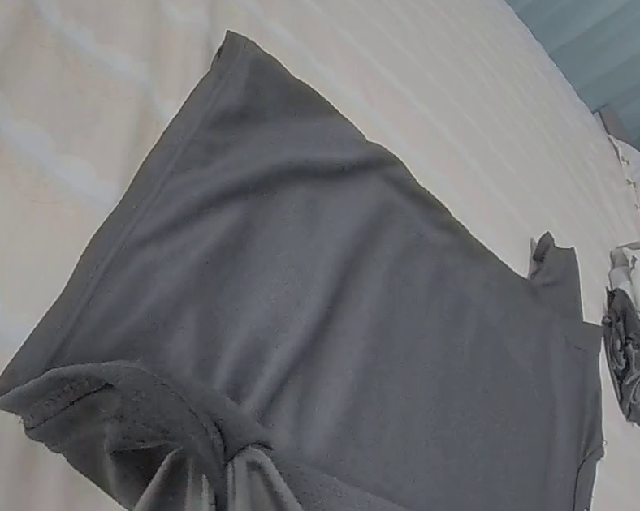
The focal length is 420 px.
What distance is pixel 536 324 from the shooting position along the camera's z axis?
43.3cm

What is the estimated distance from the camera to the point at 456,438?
0.288m

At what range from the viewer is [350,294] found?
0.265 m

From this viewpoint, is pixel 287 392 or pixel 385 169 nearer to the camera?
pixel 287 392

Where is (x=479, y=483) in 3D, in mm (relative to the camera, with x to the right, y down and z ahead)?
(123, 166, 291)

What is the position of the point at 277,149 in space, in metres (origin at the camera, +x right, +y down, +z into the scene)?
(-0.025, -0.066, 0.257)

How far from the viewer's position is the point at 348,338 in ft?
0.833

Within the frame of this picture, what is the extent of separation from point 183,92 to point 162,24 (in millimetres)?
57

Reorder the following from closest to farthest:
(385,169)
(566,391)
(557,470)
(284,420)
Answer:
(284,420) < (385,169) < (557,470) < (566,391)

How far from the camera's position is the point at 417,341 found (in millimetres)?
297

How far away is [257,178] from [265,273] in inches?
2.24

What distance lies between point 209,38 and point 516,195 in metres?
0.420

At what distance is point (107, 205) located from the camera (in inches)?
7.31

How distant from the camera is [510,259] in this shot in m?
0.452

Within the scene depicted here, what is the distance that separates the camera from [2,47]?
16.7 centimetres

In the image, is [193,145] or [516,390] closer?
[193,145]

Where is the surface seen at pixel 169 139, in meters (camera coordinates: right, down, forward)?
(-0.081, -0.065, 0.216)

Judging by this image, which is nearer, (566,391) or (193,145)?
(193,145)

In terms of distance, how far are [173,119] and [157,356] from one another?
133mm

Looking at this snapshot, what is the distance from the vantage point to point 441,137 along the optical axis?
44.0 centimetres

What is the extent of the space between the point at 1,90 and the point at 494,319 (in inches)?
16.02

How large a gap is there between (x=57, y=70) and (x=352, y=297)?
0.220m

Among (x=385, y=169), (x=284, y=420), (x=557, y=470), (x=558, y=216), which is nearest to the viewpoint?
(x=284, y=420)
